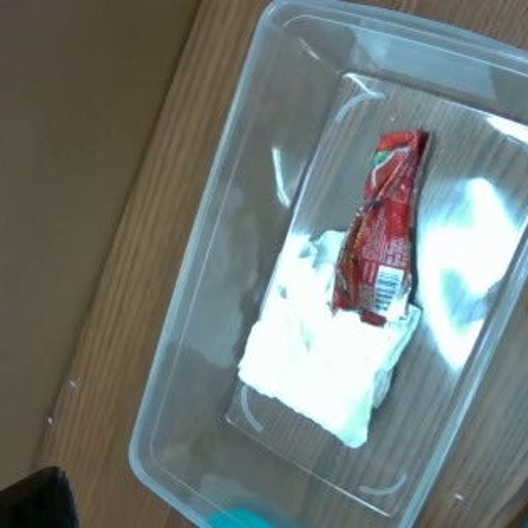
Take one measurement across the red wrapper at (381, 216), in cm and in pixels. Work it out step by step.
Actual size ≈ 13.0 cm
Edge pixels: (369, 323), (391, 134)
Size in pixels = sqrt((391 - 369)^2 + (323 - 134)^2) = 190 px
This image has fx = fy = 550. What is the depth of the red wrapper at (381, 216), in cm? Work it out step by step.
Depth = focal length * actual size / size in pixels = 550 * 13.0 / 190 = 37.6 cm
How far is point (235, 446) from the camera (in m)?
0.452
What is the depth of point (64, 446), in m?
0.531
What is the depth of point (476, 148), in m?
0.359
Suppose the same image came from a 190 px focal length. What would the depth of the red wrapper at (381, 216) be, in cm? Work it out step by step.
Depth = focal length * actual size / size in pixels = 190 * 13.0 / 190 = 13.0 cm
